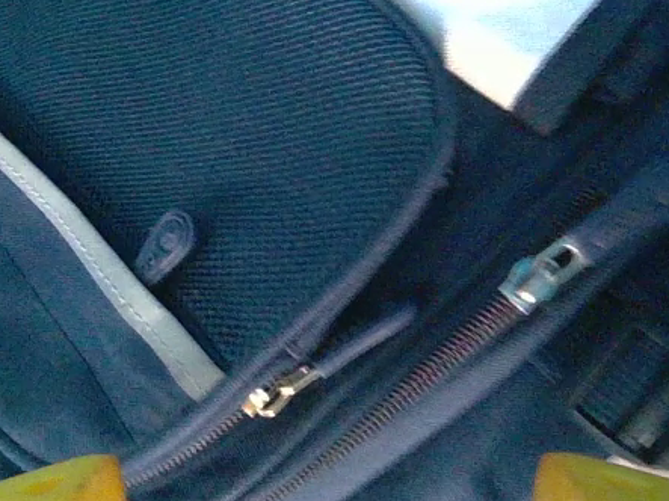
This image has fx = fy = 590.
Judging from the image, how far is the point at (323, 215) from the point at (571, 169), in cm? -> It comes to 6.0 cm.
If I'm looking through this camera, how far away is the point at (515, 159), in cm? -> Around 14.7 cm.
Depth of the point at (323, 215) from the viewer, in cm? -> It's 14.3 cm away.
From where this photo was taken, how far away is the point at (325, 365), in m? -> The camera is 0.136 m from the point at (325, 365).
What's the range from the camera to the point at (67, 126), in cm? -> Around 18.9 cm.
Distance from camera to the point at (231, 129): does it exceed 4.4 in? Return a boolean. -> true
